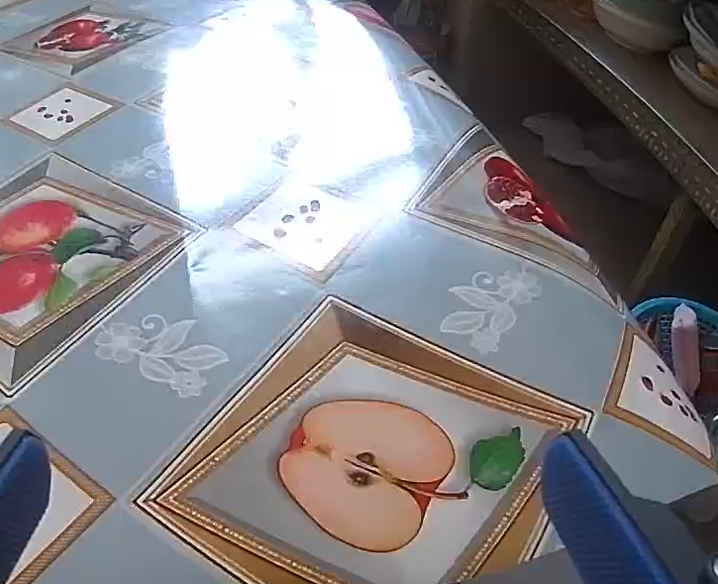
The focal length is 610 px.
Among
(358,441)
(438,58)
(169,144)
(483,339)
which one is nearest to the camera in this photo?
(358,441)

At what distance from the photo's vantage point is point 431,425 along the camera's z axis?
245 millimetres

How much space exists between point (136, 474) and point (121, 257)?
0.12 m

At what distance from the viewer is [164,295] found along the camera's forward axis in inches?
10.80

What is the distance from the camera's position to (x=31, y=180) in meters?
0.32

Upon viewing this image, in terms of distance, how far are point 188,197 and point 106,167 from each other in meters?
0.06

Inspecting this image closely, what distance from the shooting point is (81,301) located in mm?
265

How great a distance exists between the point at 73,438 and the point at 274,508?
3.32 inches

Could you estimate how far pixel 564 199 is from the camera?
3.871ft

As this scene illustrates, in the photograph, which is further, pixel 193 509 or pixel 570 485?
pixel 193 509

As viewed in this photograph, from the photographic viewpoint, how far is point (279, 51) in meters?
0.47

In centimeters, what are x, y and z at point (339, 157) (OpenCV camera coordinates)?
(-1.1, -8.3, 36.9)

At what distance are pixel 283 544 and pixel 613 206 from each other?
45.81 inches

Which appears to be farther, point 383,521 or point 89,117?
point 89,117

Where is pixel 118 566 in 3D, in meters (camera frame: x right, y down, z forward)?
(-0.081, 0.097, 0.184)

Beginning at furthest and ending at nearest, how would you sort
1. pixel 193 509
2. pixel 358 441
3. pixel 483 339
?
pixel 483 339
pixel 358 441
pixel 193 509

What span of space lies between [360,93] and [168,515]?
12.84 inches

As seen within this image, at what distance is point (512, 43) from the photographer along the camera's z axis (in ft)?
3.97

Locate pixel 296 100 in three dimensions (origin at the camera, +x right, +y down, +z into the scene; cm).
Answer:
(-4.2, -13.4, 41.2)

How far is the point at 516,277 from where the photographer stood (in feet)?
1.00

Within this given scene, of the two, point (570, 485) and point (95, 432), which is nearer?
point (570, 485)

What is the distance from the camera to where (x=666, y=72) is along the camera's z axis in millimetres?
848

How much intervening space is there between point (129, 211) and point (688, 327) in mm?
609
